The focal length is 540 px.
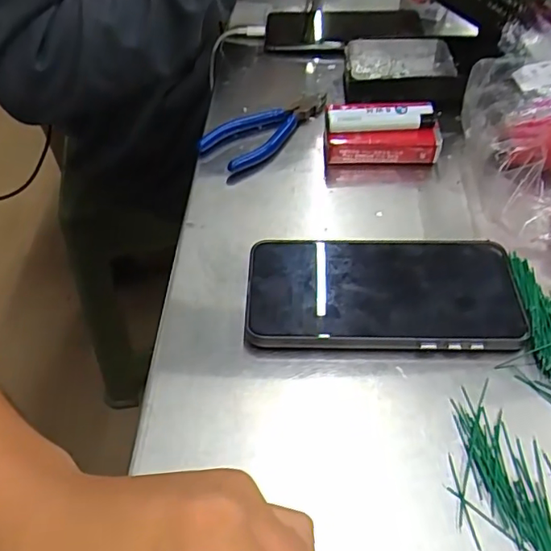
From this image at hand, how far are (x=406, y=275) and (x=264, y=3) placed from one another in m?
0.460

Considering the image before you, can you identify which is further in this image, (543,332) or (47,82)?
(47,82)

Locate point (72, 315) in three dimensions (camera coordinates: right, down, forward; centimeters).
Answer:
(-50.4, 9.9, 133.8)

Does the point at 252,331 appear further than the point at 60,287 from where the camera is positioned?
No

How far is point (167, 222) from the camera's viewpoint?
75.0cm

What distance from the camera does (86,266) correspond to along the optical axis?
131.7 centimetres

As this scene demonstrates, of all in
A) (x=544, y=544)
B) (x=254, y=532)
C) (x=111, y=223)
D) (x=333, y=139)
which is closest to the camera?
(x=254, y=532)

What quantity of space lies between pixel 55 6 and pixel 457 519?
0.466 meters

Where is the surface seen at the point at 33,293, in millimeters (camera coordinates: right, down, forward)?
(-628, 47, 1396)

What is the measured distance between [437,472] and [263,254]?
0.534 feet

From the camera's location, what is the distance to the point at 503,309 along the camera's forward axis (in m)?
0.311

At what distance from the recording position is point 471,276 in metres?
0.329

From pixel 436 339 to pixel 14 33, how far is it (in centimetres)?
41.1

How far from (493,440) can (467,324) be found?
0.213 ft

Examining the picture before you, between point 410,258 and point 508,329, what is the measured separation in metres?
0.072

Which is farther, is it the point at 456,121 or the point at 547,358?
the point at 456,121

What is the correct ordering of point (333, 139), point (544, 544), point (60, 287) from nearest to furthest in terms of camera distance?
point (544, 544), point (333, 139), point (60, 287)

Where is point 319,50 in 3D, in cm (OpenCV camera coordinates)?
(4.3, -22.0, 52.6)

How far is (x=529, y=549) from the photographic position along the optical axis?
9.54 inches

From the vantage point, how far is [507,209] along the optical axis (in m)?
0.348

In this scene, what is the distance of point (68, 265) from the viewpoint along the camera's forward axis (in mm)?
1368

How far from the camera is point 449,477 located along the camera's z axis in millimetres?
264

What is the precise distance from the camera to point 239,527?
17.9 centimetres
